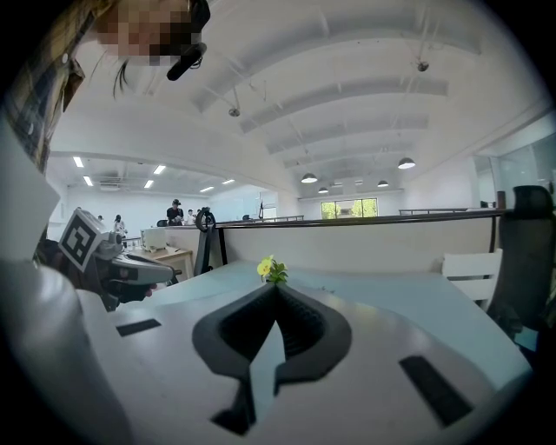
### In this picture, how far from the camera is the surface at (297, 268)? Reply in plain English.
The z-distance from the camera to the surface at (297, 268) is 69.4 cm.

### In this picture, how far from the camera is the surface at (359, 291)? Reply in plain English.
The z-distance from the camera to the surface at (359, 291) is 41.0 cm.

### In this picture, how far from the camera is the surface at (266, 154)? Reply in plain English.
The z-distance from the camera to the surface at (266, 154) is 445.9 cm.

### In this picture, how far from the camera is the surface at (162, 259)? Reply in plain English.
The z-distance from the camera to the surface at (162, 259) is 96.9 cm.

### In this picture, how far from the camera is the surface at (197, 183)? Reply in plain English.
The z-distance from the camera to the surface at (197, 183) is 482.6 cm.

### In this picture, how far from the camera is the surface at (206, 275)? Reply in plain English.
The z-distance from the camera to the surface at (206, 275) is 63.8 cm.

